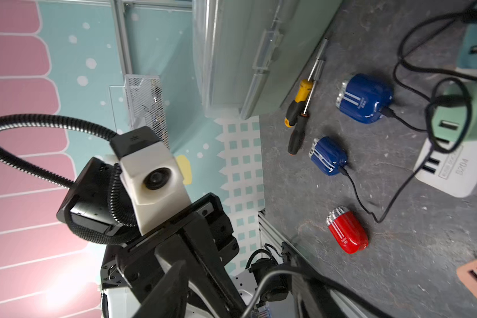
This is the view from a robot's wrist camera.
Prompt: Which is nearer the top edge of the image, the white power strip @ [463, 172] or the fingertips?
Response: the white power strip @ [463, 172]

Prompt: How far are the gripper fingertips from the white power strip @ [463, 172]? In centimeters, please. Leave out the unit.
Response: 23.5

